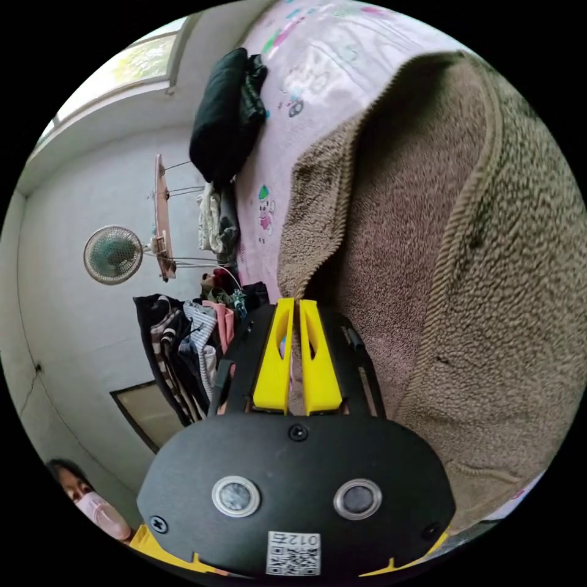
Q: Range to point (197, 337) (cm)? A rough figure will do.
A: 38 cm
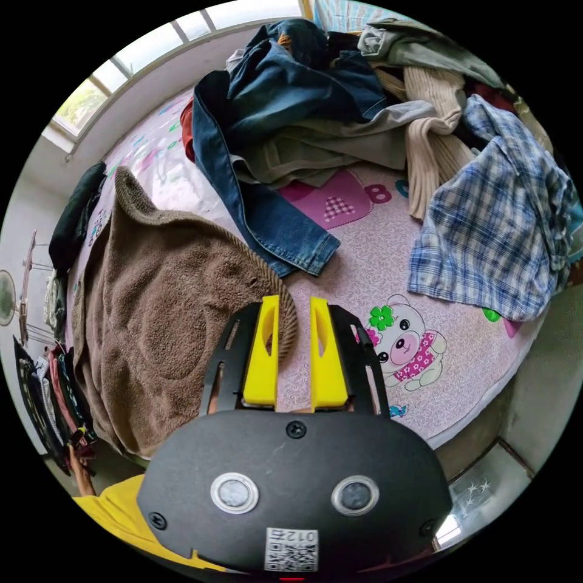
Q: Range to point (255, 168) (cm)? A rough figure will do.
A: 22 cm
